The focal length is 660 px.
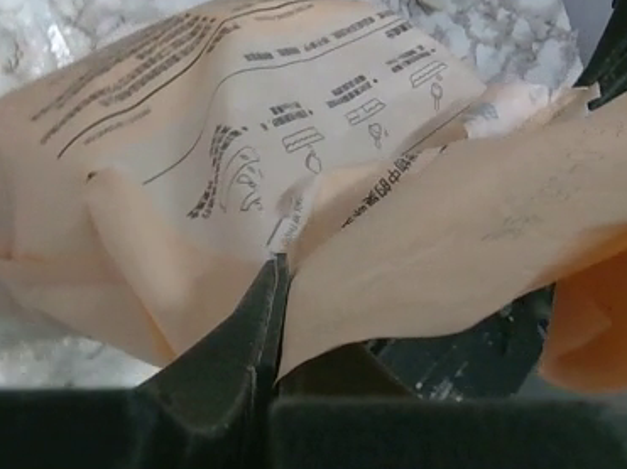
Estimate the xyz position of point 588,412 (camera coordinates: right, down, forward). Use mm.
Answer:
(14, 9, 34)

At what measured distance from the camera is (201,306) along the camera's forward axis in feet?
0.541

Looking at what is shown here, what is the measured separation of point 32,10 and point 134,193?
6.05 inches

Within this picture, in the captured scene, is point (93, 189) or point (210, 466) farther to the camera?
point (93, 189)

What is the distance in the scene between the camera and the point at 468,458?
33 mm

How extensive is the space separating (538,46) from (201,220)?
0.573 m

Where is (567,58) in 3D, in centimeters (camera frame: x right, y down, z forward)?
(27.7, -19.3, 70.7)

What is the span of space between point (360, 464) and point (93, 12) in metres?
0.314

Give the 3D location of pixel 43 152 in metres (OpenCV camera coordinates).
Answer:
(-0.081, -0.025, 0.198)

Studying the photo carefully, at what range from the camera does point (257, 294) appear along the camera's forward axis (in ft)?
0.398

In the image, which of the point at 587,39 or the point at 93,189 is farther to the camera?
the point at 587,39

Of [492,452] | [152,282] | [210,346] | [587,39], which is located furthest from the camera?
[587,39]

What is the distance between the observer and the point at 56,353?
282mm

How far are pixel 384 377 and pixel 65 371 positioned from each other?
0.234 meters

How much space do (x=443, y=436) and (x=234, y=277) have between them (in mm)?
136

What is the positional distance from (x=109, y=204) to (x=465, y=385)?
1.245ft

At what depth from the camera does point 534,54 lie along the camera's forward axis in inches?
25.46

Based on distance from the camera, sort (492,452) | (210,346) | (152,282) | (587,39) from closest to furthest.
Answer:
(492,452) → (210,346) → (152,282) → (587,39)

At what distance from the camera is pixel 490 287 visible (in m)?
0.120

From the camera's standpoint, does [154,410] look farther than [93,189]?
No

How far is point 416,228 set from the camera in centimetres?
12.9

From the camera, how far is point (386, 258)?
126mm

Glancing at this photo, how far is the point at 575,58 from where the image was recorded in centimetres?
72.2
